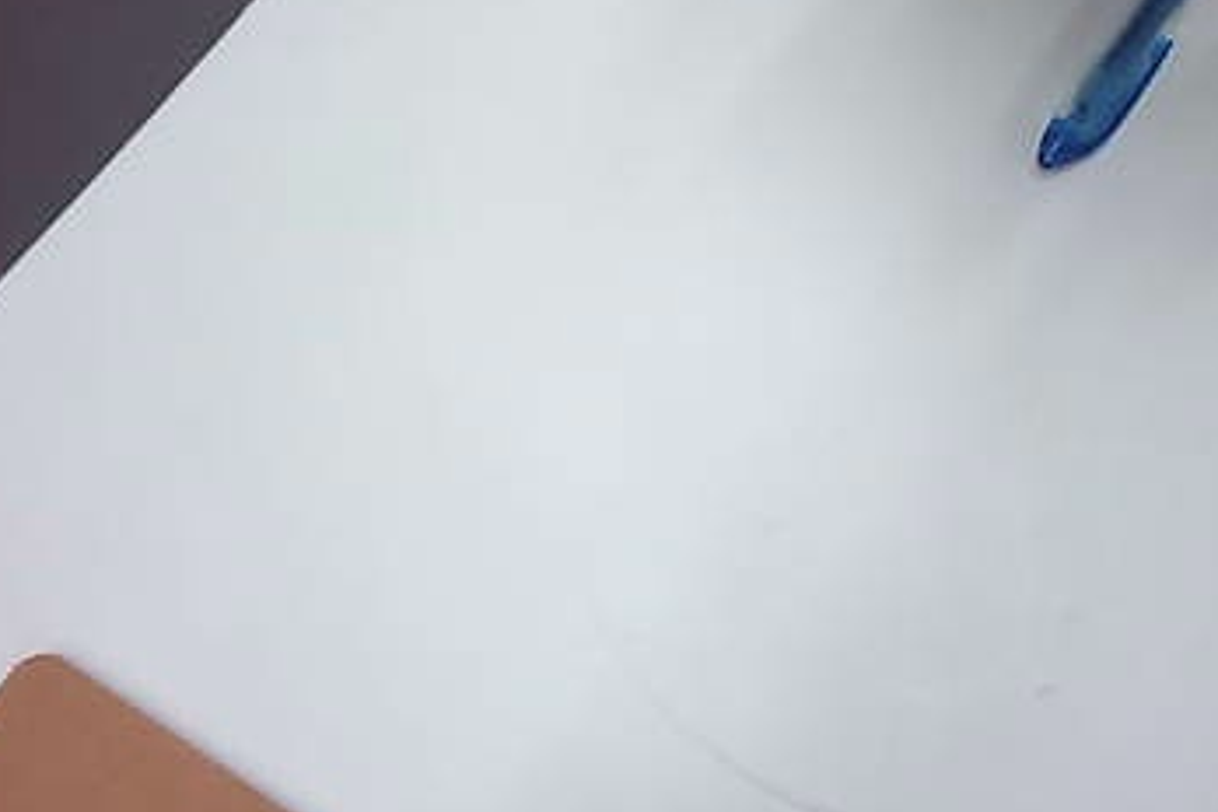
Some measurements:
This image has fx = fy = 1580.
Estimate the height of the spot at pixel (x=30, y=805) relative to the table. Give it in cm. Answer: 0.0
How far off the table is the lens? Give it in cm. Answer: 35.9
